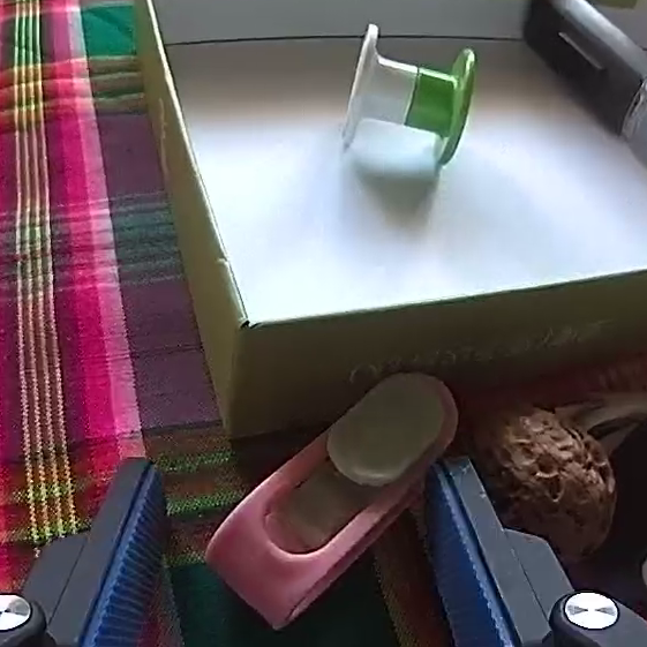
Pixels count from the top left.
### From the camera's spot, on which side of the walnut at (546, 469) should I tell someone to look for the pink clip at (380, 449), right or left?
left

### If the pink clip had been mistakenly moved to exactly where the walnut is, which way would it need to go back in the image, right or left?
left

